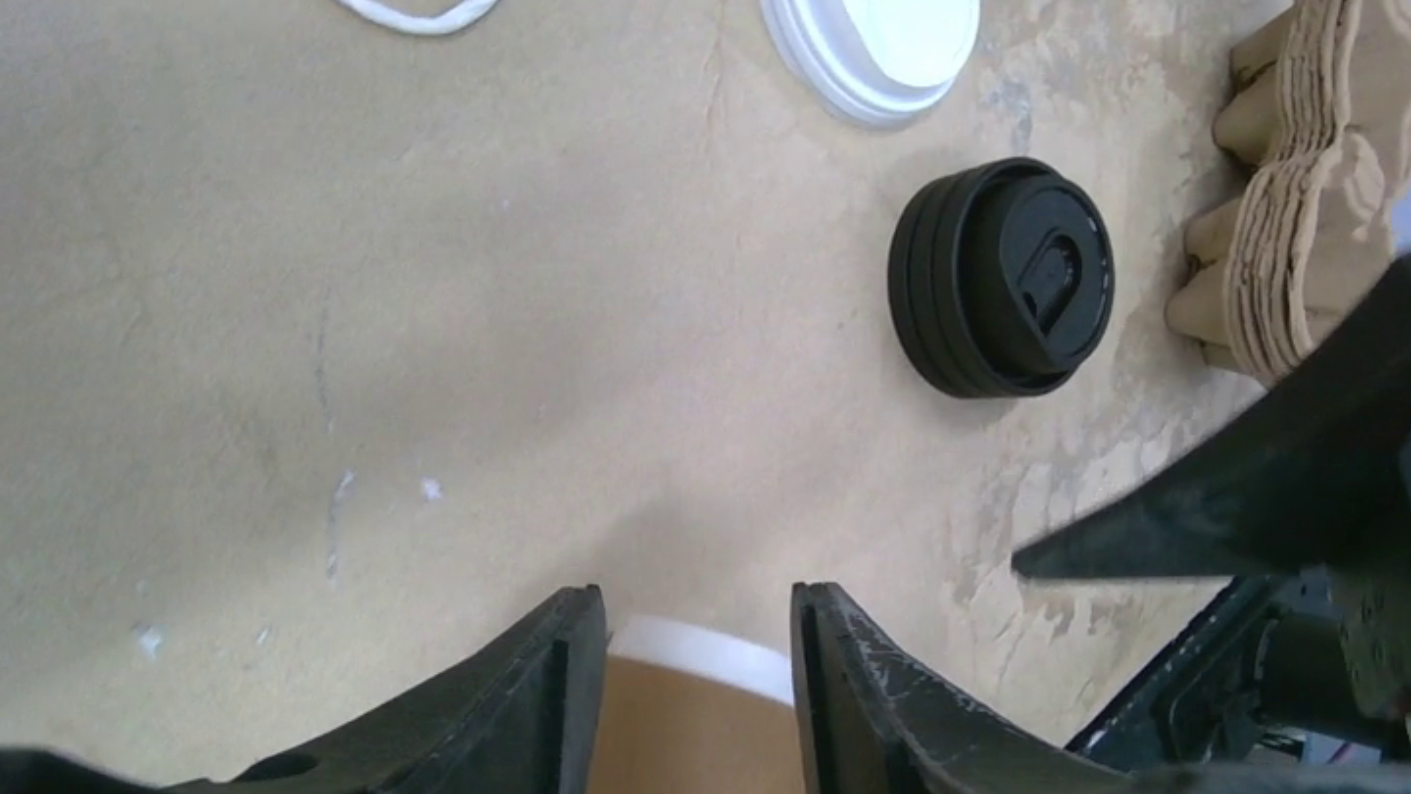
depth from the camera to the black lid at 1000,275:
28.8 centimeters
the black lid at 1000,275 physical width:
8.9 centimeters
